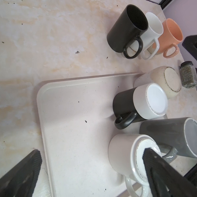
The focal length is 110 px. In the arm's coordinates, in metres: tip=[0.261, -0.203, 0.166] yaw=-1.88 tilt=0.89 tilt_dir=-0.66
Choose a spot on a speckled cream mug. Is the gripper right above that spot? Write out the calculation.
Speckled cream mug: at (171, 80)
Spot straight below the gripper: (61, 145)
Offset right in the image: about 0.249 m
Offset up in the image: about 0.144 m
Image right, in the arm's axes = (cos(yaw), sin(yaw)) = (cos(-1.88), sin(-1.88)) = (-0.304, -0.953)
Image up, in the arm's axes = (-sin(yaw), cos(yaw)) = (0.953, -0.304)
Move = offset right * image right + offset up * image up = 0.249 * (-0.304, -0.953) + 0.144 * (0.953, -0.304) = (0.062, -0.281) m
Target = tip + move = (0.261, -0.203) + (0.062, -0.281) = (0.323, -0.484) m
Distance to move = sqrt(0.062^2 + (-0.281)^2) = 0.288 m
Lined up (within 0.02 m)? 0.288 >= 0.02, so no
